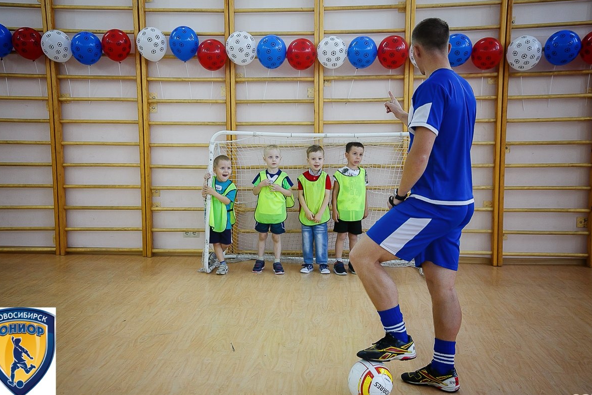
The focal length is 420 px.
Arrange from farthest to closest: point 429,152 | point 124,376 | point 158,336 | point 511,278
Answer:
point 511,278
point 158,336
point 124,376
point 429,152

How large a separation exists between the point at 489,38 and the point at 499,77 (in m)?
0.45

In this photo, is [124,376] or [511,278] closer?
[124,376]

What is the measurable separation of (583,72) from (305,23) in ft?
9.56

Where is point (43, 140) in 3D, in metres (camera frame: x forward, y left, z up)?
(4.86, 2.94, 0.67)

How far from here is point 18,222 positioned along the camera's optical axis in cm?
495

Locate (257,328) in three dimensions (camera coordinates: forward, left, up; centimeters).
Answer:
(280, 26, -87)

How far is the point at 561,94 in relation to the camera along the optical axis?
442 cm

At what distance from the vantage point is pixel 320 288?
3.72m

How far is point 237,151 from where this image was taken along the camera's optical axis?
4773 millimetres

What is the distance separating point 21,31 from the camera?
14.2ft

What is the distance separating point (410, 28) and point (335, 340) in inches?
133

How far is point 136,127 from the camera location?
4.85 meters

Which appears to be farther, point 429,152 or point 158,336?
point 158,336

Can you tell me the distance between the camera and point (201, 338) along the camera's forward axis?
263 centimetres

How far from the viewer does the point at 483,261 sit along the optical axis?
4.69 metres

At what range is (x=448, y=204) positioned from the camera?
6.03 feet

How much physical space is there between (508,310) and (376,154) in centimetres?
217

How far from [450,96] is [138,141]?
3.95m

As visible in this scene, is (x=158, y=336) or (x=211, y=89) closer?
(x=158, y=336)

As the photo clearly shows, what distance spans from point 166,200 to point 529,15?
14.6 ft

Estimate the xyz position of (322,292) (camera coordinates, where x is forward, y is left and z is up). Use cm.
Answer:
(362, -23, -81)

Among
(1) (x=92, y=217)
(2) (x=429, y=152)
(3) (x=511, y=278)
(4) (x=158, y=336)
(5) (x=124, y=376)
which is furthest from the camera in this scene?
(1) (x=92, y=217)
